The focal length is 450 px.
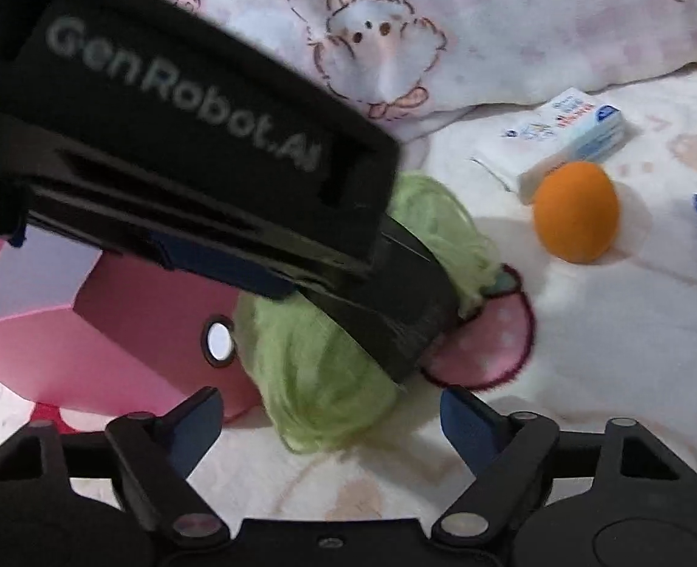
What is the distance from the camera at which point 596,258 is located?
17.5cm

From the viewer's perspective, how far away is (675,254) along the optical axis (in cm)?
15.8

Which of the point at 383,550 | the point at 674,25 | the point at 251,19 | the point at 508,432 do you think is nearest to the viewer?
the point at 383,550

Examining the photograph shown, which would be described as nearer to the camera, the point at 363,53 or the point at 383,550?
the point at 383,550

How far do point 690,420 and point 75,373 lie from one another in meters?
0.276

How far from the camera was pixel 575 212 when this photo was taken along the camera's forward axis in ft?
0.559

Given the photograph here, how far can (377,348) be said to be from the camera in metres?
0.160

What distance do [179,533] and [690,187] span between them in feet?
0.786

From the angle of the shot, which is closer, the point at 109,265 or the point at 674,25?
the point at 109,265

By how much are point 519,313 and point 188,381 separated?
145 millimetres

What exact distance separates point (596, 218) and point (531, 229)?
0.043 m

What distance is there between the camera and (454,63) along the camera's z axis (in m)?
0.262

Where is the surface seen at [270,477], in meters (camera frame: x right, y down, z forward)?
(-0.034, 0.085, 0.184)

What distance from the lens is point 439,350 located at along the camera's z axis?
19.0cm

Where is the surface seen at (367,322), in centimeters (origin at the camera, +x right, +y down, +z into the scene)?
(0.7, 1.4, 15.8)

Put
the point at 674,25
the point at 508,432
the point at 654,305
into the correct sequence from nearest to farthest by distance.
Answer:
the point at 508,432 → the point at 654,305 → the point at 674,25

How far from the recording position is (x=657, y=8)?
19.4 cm

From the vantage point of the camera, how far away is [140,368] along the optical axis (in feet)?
0.559

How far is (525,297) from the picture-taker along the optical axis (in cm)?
18.5

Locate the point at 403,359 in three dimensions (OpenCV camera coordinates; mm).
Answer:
(20, 28, 166)

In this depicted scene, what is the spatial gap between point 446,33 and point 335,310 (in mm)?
211

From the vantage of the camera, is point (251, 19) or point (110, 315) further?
point (251, 19)

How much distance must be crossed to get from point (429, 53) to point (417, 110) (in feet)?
0.131
